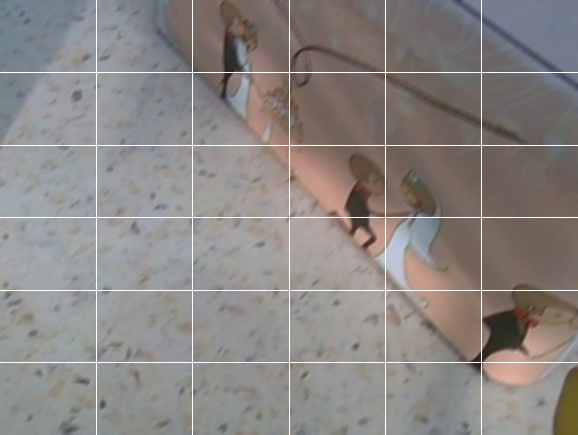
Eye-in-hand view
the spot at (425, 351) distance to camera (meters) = 0.187
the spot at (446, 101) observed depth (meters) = 0.148
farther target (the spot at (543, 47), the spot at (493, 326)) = spot at (493, 326)
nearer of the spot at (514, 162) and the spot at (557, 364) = spot at (514, 162)
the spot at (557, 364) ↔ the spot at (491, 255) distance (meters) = 0.048
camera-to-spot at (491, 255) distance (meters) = 0.160
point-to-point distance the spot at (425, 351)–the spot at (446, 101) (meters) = 0.070
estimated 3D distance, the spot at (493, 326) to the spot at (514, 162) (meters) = 0.048
